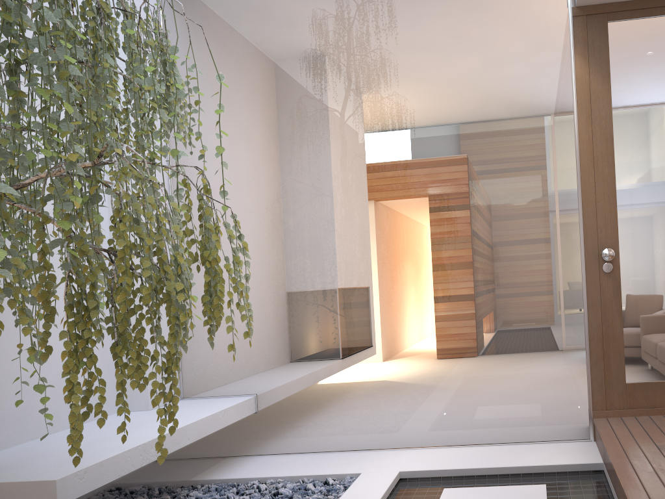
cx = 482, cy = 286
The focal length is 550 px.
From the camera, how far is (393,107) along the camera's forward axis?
11.0 feet

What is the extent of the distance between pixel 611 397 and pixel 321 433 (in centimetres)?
180

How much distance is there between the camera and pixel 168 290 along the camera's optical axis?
1.42m

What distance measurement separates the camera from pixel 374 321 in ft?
11.1

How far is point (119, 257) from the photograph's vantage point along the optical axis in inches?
50.3

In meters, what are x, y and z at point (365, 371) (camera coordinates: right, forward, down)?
(-0.74, 3.40, 0.53)

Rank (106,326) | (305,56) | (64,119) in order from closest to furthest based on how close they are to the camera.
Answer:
(64,119) → (106,326) → (305,56)

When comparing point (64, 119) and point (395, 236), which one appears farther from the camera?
point (395, 236)

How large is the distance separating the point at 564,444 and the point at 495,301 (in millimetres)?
951

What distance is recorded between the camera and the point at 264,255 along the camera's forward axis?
3.44m

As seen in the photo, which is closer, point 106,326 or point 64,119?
point 64,119

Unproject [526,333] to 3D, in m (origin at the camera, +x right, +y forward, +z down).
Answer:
(0.25, 3.31, 0.29)

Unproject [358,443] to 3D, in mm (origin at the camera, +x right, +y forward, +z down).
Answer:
(-780, 3406, 979)

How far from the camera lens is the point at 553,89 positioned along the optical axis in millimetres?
3281

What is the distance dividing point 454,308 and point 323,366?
90 cm

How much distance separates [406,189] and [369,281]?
608mm

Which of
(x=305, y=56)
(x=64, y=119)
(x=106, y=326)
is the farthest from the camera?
(x=305, y=56)

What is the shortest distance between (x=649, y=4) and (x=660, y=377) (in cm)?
220

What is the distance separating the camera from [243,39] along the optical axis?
344 centimetres

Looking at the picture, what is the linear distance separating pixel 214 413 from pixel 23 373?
88 centimetres

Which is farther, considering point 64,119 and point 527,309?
point 527,309

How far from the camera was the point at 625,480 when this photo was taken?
2262 millimetres

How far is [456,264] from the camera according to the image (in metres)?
3.34
